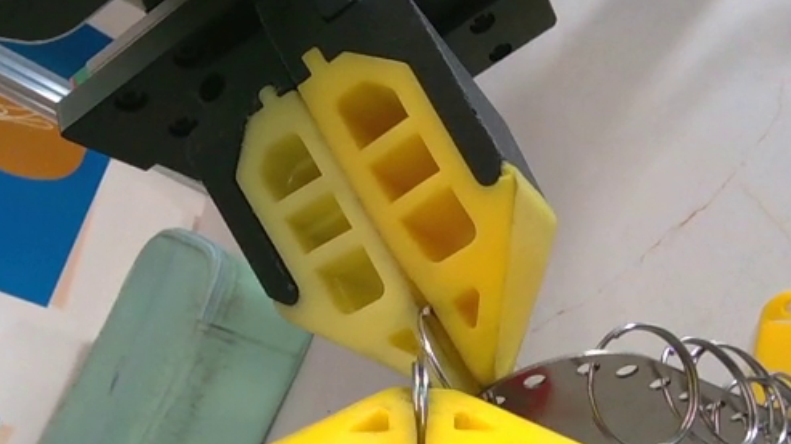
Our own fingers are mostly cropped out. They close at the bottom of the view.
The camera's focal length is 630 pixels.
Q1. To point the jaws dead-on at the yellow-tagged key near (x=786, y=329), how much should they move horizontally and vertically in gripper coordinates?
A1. To center the yellow-tagged key near (x=786, y=329) on the tool axis, the gripper moves 12.5 centimeters to the right and 6.3 centimeters down.

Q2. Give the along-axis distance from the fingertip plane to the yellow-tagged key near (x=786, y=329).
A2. Roughly 10.4 centimeters ahead of the tips.

